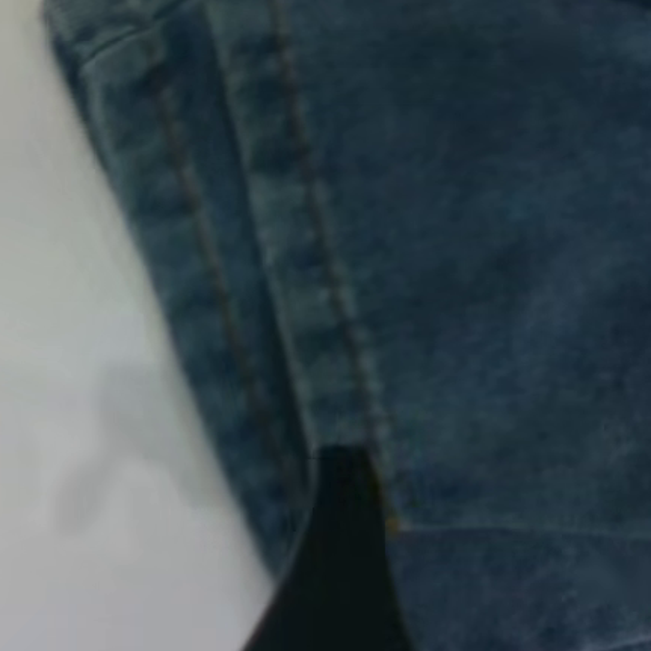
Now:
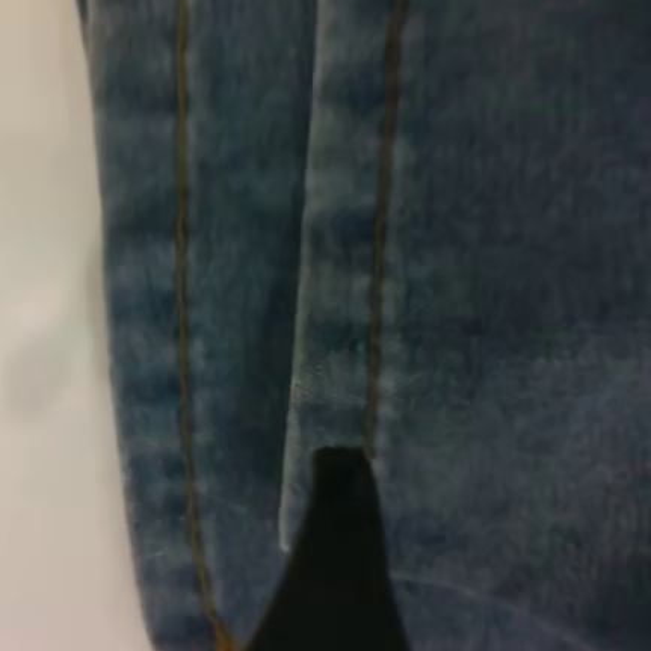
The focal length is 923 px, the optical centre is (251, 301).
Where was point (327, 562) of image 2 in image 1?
on the gripper
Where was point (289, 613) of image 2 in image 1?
on the gripper
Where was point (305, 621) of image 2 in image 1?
on the gripper
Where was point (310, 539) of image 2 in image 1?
on the gripper
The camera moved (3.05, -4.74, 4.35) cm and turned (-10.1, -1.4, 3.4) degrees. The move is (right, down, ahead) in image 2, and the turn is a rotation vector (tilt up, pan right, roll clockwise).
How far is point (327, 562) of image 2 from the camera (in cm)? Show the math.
In image 1: it moves with the camera, so can't triangulate
Depth by eye ≈ 9.6 cm
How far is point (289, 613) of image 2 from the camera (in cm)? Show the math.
In image 1: it moves with the camera, so can't triangulate
Depth by eye ≈ 8.8 cm
